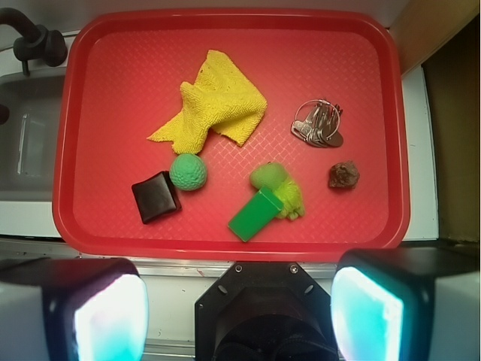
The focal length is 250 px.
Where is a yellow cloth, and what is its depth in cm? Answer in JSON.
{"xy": [222, 101], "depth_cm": 27.0}
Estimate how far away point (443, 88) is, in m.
0.273
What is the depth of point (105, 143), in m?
0.303
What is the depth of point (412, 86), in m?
0.299
